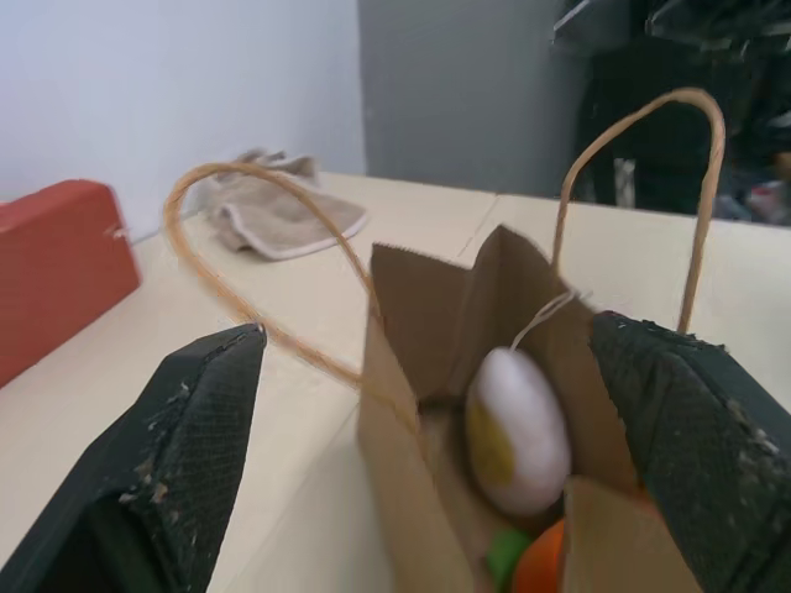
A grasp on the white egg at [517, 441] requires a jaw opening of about 2 inches.
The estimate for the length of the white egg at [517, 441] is 4 inches.
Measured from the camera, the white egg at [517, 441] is 10 inches away.
